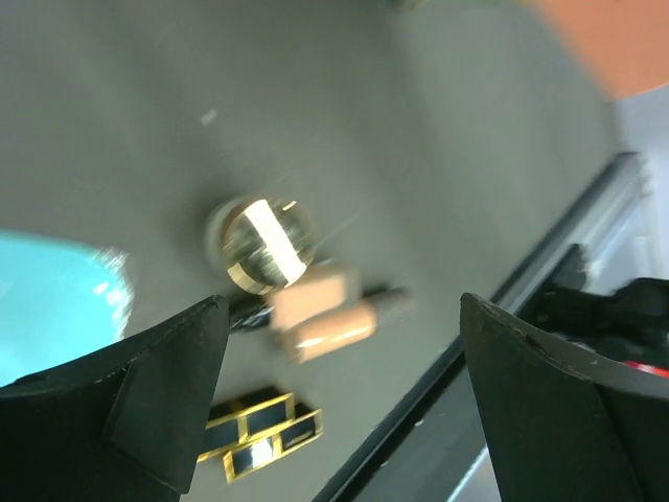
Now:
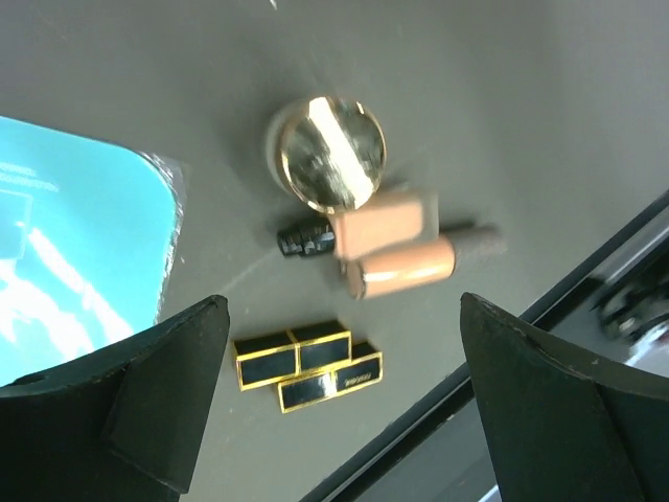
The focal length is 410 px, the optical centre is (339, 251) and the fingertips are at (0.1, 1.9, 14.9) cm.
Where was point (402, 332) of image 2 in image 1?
[334, 389]
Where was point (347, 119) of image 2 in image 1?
[282, 215]
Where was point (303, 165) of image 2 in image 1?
[243, 255]
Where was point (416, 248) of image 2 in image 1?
[343, 313]
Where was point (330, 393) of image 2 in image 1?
[273, 456]
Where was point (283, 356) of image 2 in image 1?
[230, 425]
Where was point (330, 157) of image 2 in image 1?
[266, 247]
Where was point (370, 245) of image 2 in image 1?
[303, 315]
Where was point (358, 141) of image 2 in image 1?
[292, 230]
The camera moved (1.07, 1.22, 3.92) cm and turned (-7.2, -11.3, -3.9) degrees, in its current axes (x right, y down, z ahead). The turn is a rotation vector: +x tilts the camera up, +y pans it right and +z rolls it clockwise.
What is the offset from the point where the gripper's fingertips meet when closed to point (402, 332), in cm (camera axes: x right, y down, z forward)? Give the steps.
Match in image 1: (334, 389)
Lens distortion: small
Corrected for the turn = (334, 389) rotated by (7.2, 11.3, 3.9) degrees = (407, 337)
Disparity in x = 407 - 402 = 5 px, too small to triangulate
Depth by eye ~ 31.1 cm
Right of the camera = (x - centre x) * depth / focal length = (402 - 339) * 31.1 / 410 = 4.8 cm
Down from the camera = (y - centre y) * depth / focal length = (332 - 251) * 31.1 / 410 = 6.1 cm
Offset = (right, down, depth) - fingertips = (4.8, 6.1, 31.1) - (0.1, 1.9, 14.9) = (4.7, 4.2, 16.2) cm
Between the fingers? no
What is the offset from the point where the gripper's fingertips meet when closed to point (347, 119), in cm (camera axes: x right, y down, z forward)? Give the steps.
Match in image 1: (282, 215)
Lens distortion: small
Corrected for the turn = (282, 215) rotated by (7.2, 11.3, 3.9) degrees = (367, 161)
Disparity in y = 161 - 119 = 42 px
Pixels from centre = 161 - 251 = -90 px
Depth = (focal length * move down - pixels from centre * move ahead) / disparity = (410 * 1.22 - (-90) * 3.92) / 42 = (500.2 - (-352.8)) / 42 = 853 / 42 = 20.3 cm
Right of the camera = (x - centre x) * depth / focal length = (347 - 339) * 20.3 / 410 = 0.4 cm
Down from the camera = (y - centre y) * depth / focal length = (119 - 251) * 20.3 / 410 = -6.5 cm
Offset = (right, down, depth) - fingertips = (0.4, -6.5, 20.3) - (0.1, 1.9, 14.9) = (0.3, -8.4, 5.4) cm
Between the fingers? no
